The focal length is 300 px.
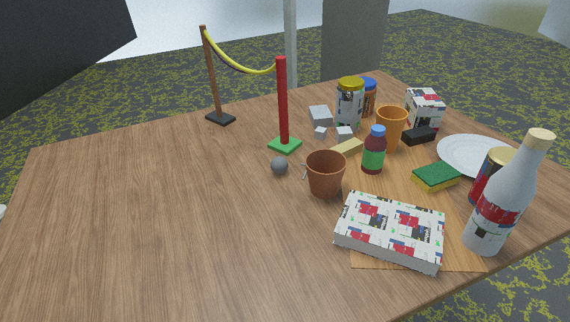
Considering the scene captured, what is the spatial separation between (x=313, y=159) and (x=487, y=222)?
0.330 m

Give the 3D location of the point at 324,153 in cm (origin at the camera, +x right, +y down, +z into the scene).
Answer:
(8.6, -1.5, 66.5)

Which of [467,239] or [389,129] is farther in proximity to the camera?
[389,129]

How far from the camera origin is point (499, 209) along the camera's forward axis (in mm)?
463

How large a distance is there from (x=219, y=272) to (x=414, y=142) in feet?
1.863

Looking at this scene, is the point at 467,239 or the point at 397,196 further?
the point at 397,196

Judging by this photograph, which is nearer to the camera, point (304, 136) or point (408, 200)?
point (408, 200)

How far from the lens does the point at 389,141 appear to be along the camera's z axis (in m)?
0.740

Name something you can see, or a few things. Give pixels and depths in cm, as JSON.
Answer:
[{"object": "jar", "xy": [349, 102], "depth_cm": 78.1}, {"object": "cup", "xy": [392, 125], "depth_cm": 70.7}, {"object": "block", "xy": [320, 133], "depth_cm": 82.0}, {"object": "box", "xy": [423, 107], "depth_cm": 79.4}]

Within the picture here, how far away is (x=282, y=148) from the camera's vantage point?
2.568 ft

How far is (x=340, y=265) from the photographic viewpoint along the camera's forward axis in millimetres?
524

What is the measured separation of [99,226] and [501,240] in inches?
29.23

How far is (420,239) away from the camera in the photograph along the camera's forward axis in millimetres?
518

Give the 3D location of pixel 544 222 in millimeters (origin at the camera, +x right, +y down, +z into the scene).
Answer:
(492, 118, 580)

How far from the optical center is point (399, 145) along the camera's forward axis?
793 mm

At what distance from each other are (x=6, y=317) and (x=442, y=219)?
2.438ft

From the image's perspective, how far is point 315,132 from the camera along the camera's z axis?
0.826 metres

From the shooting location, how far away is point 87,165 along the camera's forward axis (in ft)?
2.580
